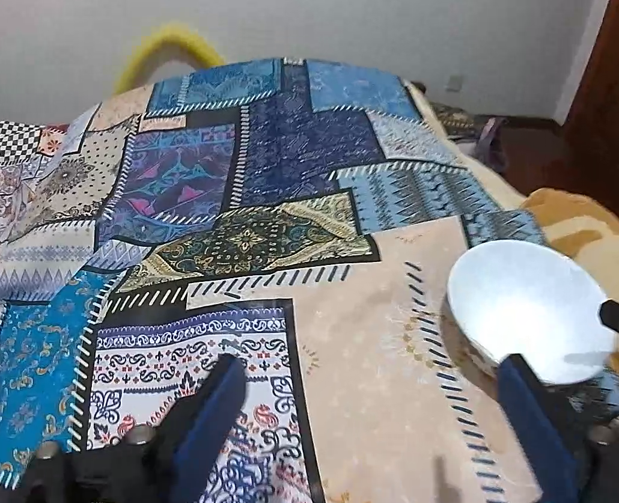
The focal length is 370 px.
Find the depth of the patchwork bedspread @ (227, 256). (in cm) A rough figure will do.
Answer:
36 centimeters
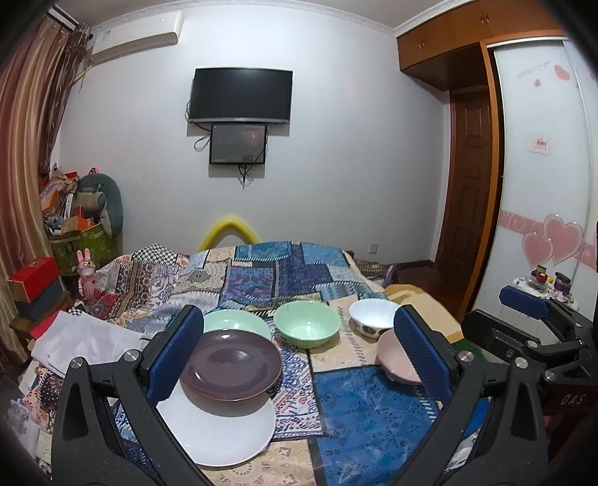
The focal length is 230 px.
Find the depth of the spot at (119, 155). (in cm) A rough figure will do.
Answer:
127 centimeters
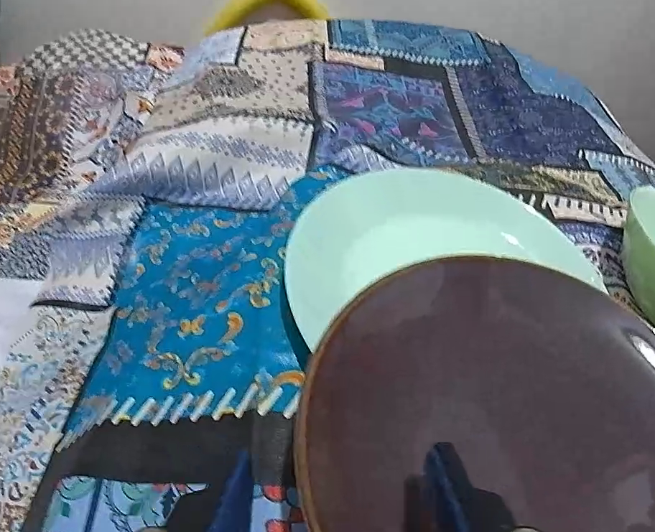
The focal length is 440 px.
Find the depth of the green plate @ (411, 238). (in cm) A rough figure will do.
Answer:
25 centimeters
